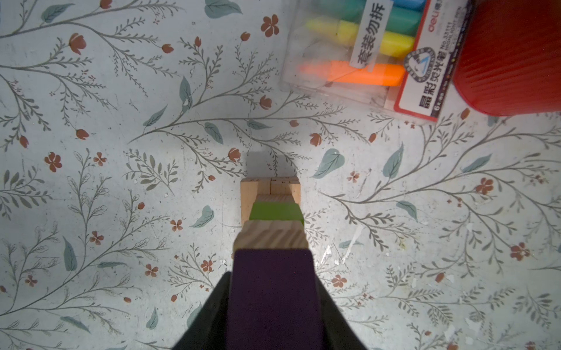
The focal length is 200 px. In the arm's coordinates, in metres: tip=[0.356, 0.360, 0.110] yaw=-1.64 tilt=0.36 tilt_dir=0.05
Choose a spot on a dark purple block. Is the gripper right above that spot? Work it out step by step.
Dark purple block: pixel (273, 303)
Going straight down, the gripper lands at: (273, 214)
Offset right in the picture ~ 0.003 m
Offset up in the picture ~ 0.013 m (as if seen from straight overhead; perspective puts the point's pixel below the landing spot)
Picture right, in the arm's axes = (cos(yaw), sin(yaw)) = (cos(-1.64), sin(-1.64)) = (-0.069, -0.998)
Picture up, in the arm's axes = (-sin(yaw), cos(yaw)) = (0.998, -0.069)
Move = offset right * picture right + offset up * picture up = 0.003 * (-0.069, -0.998) + 0.013 * (0.998, -0.069) = (0.013, -0.004) m
Goal = tip + move = (0.356, 0.360) + (0.013, -0.004) = (0.369, 0.356) m
Distance to move = sqrt(0.013**2 + (-0.004)**2) = 0.014 m
Lined up (within 0.02 m)? 0.014 < 0.02, so yes
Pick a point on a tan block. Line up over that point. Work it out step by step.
Tan block: pixel (272, 238)
Going straight down, the gripper lands at: (273, 214)
Offset right in the picture ~ 0.002 m
Offset up in the picture ~ 0.026 m (as if seen from straight overhead; perspective puts the point's pixel below the landing spot)
Picture right, in the arm's axes = (cos(yaw), sin(yaw)) = (cos(-1.64), sin(-1.64)) = (-0.069, -0.998)
Picture up, in the arm's axes = (-sin(yaw), cos(yaw)) = (0.998, -0.069)
Move = offset right * picture right + offset up * picture up = 0.002 * (-0.069, -0.998) + 0.026 * (0.998, -0.069) = (0.026, -0.004) m
Goal = tip + move = (0.356, 0.360) + (0.026, -0.004) = (0.382, 0.356) m
Distance to move = sqrt(0.026**2 + (-0.004)**2) = 0.026 m
Lined up already (within 0.02 m)? 0.026 >= 0.02, so no
